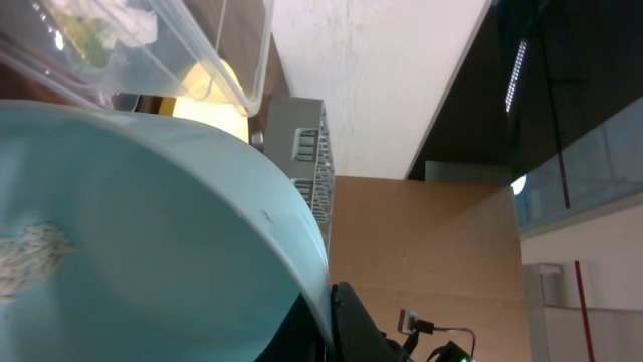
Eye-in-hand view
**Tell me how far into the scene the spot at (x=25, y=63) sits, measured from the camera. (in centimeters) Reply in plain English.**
Seen from the camera, the spot at (x=25, y=63) lies at a depth of 16.1 centimeters.

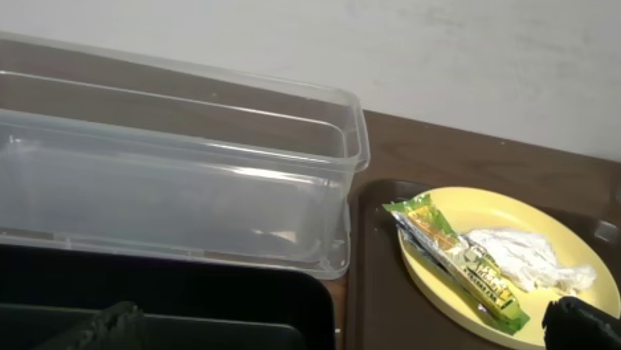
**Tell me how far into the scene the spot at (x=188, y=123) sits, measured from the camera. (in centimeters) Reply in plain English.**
Seen from the camera, the spot at (x=188, y=123) lies at a depth of 42.1 centimeters.

